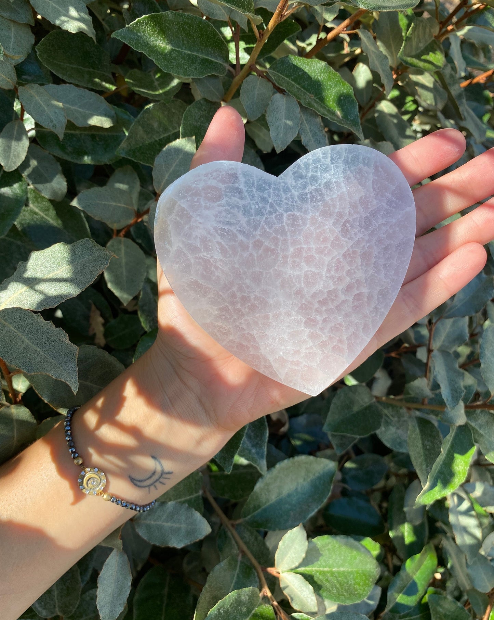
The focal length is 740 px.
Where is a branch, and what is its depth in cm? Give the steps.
Location: (335, 33)
Opposite edges: (305, 57), (366, 9)
Apparent span = sqrt((366 - 305)^2 + (57 - 9)^2) = 78 px
Real span: about 4.2 cm
Distance from the camera = focal length * real span / apparent span = 740 * 4.2 / 78 = 39.8 cm
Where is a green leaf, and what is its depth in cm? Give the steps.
Location: (178, 44)
Opposite edges: (116, 30), (228, 59)
Apparent span = sqrt((228 - 116)^2 + (59 - 30)^2) = 116 px
Real span: about 5.7 cm
Distance from the camera = focal length * real span / apparent span = 740 * 5.7 / 116 = 36.4 cm
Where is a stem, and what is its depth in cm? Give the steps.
Location: (248, 554)
Opposite edges: (205, 488), (286, 619)
Apparent span = sqrt((286 - 205)^2 + (619 - 488)^2) = 154 px
Real span: about 8.1 cm
Distance from the camera = focal length * real span / apparent span = 740 * 8.1 / 154 = 38.9 cm
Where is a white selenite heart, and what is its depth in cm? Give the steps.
Location: (290, 258)
Opposite edges: (163, 269), (412, 245)
Apparent span = sqrt((412 - 163)^2 + (269 - 245)^2) = 250 px
Real span: about 12.4 cm
Distance from the camera = focal length * real span / apparent span = 740 * 12.4 / 250 = 36.7 cm
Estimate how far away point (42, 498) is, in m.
0.36
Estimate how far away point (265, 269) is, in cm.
36.2
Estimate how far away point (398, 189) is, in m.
0.38
